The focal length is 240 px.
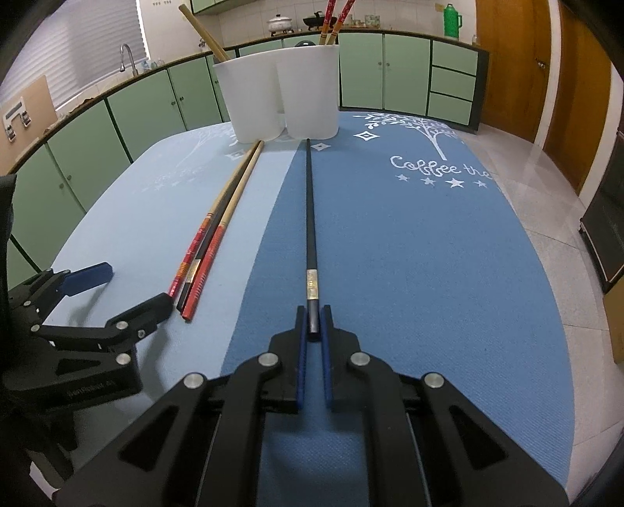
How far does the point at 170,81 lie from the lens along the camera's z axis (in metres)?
1.05

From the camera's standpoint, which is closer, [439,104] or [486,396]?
[486,396]

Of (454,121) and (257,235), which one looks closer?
(257,235)

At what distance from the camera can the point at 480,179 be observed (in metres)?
0.20

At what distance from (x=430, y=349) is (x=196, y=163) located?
323 mm

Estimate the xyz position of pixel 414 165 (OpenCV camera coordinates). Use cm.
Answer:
(10.4, -9.2, 21.9)

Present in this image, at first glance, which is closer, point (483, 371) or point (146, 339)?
point (483, 371)

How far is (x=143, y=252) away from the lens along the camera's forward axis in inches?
6.95

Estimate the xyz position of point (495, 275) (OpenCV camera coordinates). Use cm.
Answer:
(12.5, 1.4, 12.9)

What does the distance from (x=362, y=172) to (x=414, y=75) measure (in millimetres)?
1844

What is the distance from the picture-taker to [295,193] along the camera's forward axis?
20.2cm

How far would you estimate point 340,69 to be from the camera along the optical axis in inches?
58.57

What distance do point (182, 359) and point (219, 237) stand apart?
0.09 meters

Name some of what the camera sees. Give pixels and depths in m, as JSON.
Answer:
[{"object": "white two-cup utensil holder", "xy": [281, 97], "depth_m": 0.241}, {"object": "dark blue mat", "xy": [410, 254], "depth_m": 0.149}, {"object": "black chopstick", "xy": [308, 218], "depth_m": 0.175}]

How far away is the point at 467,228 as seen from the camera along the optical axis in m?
0.16

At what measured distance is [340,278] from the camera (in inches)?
5.62

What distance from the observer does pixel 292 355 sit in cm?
8.1

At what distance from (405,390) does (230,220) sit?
17.4 cm
